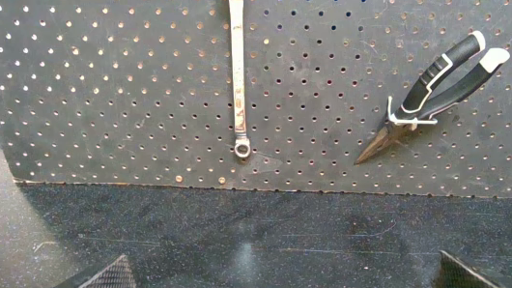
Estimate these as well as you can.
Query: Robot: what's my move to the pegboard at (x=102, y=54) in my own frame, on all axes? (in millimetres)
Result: left: 195 millimetres, up: 25 millimetres, forward: 251 millimetres
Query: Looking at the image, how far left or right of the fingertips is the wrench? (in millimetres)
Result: left: 53 millimetres
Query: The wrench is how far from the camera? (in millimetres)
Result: approximately 344 millimetres
